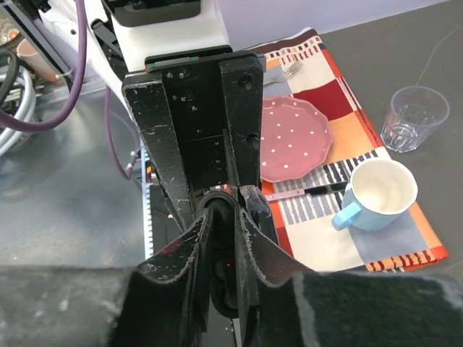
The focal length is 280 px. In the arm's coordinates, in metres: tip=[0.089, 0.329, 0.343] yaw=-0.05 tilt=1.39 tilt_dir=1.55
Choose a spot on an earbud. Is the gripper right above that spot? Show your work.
Earbud: at (221, 217)
Spot straight below the gripper: (224, 214)
Gap right in the image ≈ 0.000 m
Gap up in the image ≈ -0.004 m
Image right, in the arm's axes = (cos(yaw), sin(yaw)) = (cos(-0.05), sin(-0.05)) = (0.999, -0.050)
Image up, in the arm's axes = (-sin(yaw), cos(yaw)) = (0.050, 0.999)
Move = gap right × image right + gap up × image up = 0.000 × (0.999, -0.050) + (-0.004) × (0.050, 0.999) = (0.000, -0.004) m
Goal = tip + move = (0.089, 0.329) + (0.000, -0.004) = (0.089, 0.325) m
Distance to move = √(0.000² + (-0.004)²) = 0.004 m
Lined up (within 0.02 m)? 0.004 < 0.02, so yes
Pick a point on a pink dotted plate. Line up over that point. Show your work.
Pink dotted plate: at (293, 137)
Spot straight below the gripper: (224, 214)
Gap right in the image ≈ 0.085 m
Gap up in the image ≈ 0.277 m
Image right, in the arm's axes = (cos(yaw), sin(yaw)) = (cos(-0.05), sin(-0.05)) = (0.999, -0.050)
Image up, in the arm's axes = (-sin(yaw), cos(yaw)) = (0.050, 0.999)
Move = gap right × image right + gap up × image up = 0.085 × (0.999, -0.050) + 0.277 × (0.050, 0.999) = (0.099, 0.272) m
Goal = tip + move = (0.089, 0.329) + (0.099, 0.272) = (0.188, 0.601) m
Distance to move = √(0.099² + 0.272²) = 0.289 m
Lined up to begin with (within 0.02 m)? 0.289 ≥ 0.02, so no
